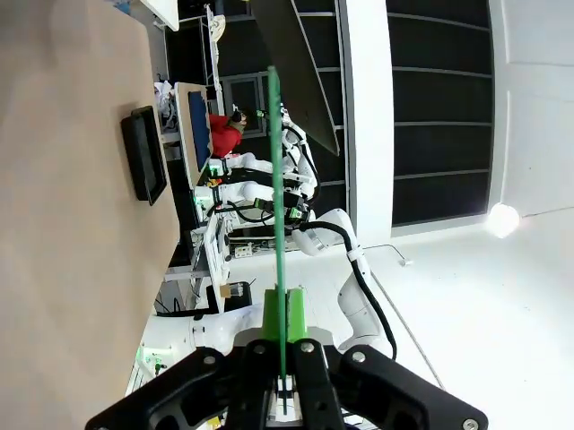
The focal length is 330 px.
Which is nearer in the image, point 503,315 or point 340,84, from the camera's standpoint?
point 503,315

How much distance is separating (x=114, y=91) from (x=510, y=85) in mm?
5800

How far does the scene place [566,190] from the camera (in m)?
3.486

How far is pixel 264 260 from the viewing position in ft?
17.340

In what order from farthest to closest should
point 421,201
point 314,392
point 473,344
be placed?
point 421,201 > point 473,344 > point 314,392

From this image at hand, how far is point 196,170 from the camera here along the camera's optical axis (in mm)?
1912

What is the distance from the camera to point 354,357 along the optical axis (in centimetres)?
9.8

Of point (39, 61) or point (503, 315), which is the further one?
point (503, 315)

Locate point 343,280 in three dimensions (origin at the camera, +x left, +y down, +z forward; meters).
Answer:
(-0.814, 0.879, 4.585)

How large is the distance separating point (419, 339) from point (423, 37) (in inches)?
169.91

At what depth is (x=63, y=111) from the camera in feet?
1.084

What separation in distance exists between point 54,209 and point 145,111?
0.367 metres

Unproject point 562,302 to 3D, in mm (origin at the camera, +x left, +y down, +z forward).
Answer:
(-3755, 1122, 3160)

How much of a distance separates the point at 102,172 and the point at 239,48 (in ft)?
14.337

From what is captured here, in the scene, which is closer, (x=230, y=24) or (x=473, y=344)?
(x=473, y=344)

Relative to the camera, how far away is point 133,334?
47.4 centimetres

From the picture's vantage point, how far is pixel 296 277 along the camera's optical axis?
189.88 inches

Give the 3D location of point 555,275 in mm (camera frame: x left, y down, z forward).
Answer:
(-4077, 843, 3666)

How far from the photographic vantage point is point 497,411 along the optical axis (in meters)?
2.186

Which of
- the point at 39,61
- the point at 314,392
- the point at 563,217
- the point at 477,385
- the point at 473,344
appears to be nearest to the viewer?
the point at 314,392

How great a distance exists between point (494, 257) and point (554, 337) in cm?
192.0

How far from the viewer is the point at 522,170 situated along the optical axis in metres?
4.439

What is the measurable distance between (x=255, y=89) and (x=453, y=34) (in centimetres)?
333.9
